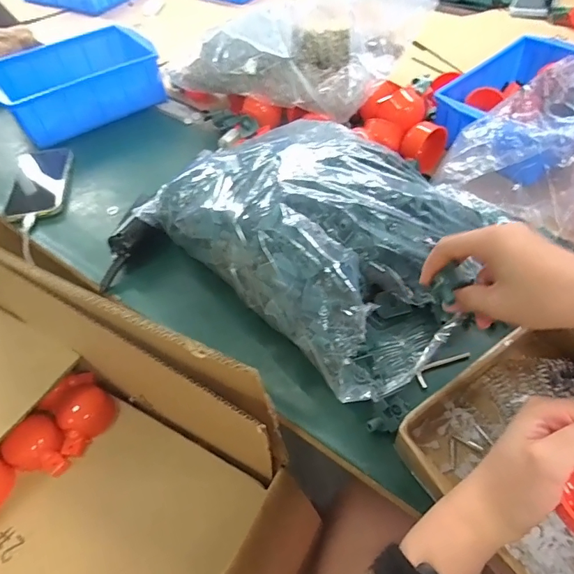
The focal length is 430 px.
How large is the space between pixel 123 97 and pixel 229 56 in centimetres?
20.5

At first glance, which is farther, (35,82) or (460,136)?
(35,82)

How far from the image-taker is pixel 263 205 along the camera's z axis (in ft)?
1.367

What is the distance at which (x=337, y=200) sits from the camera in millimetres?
406

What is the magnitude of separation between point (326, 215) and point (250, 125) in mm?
294

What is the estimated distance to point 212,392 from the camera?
31.4cm

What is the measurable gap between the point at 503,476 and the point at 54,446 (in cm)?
50.4

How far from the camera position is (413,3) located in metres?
0.674

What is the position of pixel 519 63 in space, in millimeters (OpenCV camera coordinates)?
(371, -355, 668)

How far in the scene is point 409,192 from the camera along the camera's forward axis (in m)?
0.438

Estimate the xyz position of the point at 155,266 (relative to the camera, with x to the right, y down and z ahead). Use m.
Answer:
(-0.156, -0.024, 0.520)

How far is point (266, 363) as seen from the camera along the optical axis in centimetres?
42.3

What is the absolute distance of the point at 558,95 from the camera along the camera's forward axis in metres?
0.408

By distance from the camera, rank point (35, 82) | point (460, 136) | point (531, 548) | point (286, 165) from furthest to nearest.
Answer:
point (35, 82)
point (460, 136)
point (286, 165)
point (531, 548)

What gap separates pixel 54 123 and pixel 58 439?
1.540 feet

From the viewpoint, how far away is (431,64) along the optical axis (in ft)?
2.639

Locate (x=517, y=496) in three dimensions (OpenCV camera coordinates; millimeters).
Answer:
(126, 114, 222)

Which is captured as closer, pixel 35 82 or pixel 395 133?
pixel 395 133

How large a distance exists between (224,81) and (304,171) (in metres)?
0.305

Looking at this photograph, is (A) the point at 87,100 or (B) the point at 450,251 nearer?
(B) the point at 450,251

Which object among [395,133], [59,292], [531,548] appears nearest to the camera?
[531,548]

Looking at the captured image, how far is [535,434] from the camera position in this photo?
24.0 cm

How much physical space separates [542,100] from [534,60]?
32.3 cm
